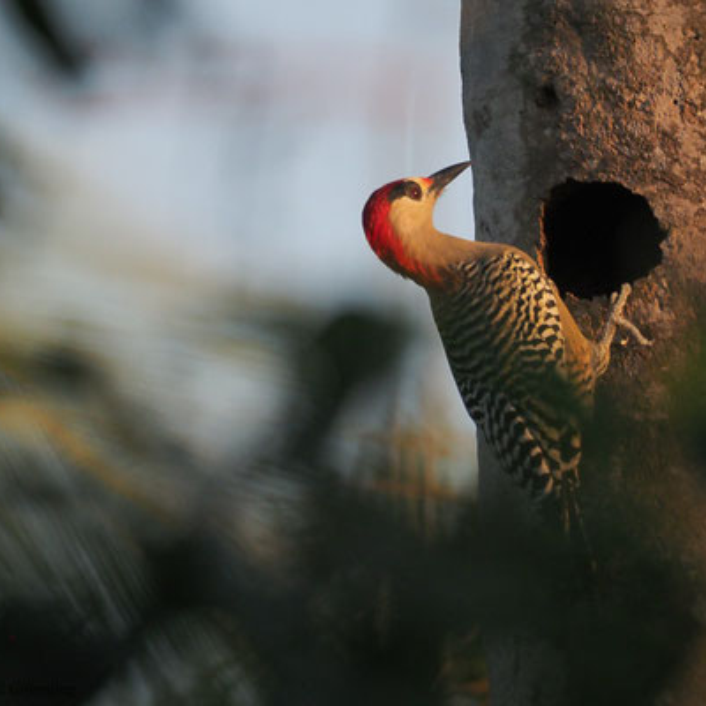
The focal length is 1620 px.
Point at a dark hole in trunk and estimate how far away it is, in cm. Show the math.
Pixel: (599, 237)
Edge pixels: (544, 230), (660, 247)
Span in the image = √((660 − 544)² + (247 − 230)²) = 117 px
Actual span ≈ 6.3 cm
Depth = focal length × actual span ÷ span in the image = 1620 × 6.3 ÷ 117 = 87.2 cm
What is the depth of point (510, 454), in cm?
80.0
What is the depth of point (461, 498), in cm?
40.7
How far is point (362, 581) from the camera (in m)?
0.403
